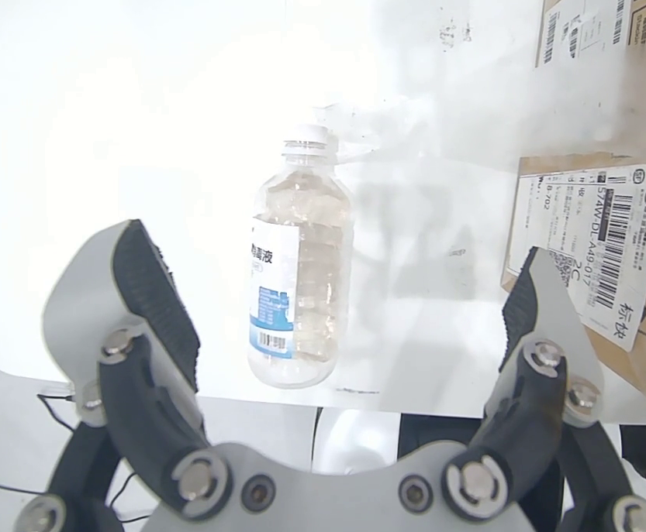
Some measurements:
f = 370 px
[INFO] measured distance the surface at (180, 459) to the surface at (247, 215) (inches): 10
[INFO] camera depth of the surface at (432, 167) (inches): 11
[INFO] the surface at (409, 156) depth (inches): 11
